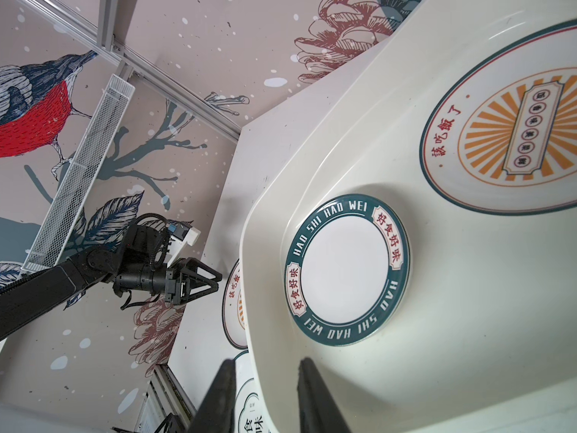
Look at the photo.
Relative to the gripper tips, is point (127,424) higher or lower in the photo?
lower

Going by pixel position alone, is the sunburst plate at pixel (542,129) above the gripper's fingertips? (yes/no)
yes

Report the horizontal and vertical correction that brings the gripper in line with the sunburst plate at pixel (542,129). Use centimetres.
right by 25.6 centimetres; up by 5.5 centimetres

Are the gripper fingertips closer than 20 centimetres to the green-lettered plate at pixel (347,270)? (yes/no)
no

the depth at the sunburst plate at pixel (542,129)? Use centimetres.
approximately 23.4 centimetres

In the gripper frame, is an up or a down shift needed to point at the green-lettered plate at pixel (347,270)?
down

